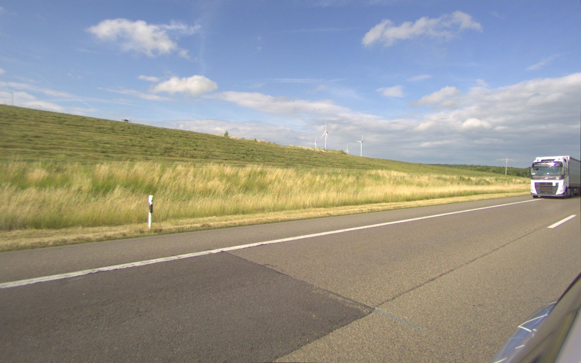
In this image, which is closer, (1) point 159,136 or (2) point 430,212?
(2) point 430,212

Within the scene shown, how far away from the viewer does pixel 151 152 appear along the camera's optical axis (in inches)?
1361

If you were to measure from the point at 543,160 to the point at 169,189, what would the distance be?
33.0 m

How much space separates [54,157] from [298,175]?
21499mm

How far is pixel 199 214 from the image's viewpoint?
1261cm

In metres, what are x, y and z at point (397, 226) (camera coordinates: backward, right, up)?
(-9.85, 3.63, -1.52)

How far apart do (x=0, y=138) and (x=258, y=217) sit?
101ft

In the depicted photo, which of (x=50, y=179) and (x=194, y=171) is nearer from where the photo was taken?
(x=50, y=179)

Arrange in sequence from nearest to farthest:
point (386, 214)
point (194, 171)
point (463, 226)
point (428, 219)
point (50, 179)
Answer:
point (463, 226) < point (428, 219) < point (386, 214) < point (50, 179) < point (194, 171)

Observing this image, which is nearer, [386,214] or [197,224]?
[197,224]

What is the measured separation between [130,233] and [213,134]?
73387mm

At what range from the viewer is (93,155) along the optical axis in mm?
28195

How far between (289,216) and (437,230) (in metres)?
5.54

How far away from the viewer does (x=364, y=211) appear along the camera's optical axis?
48.3ft

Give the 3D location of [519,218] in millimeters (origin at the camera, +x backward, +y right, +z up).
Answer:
(-11742, 9090, -1538)

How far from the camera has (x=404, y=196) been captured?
23.2 m

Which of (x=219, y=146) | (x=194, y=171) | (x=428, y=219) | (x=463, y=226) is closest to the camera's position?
(x=463, y=226)

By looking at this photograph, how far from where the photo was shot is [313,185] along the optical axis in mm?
29109

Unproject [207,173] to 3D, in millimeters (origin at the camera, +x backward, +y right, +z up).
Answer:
(-25177, -6670, 367)

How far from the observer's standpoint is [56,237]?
24.4 feet

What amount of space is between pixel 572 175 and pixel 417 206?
71.9ft

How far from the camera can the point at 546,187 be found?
27.9 meters

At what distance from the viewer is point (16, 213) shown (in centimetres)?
916
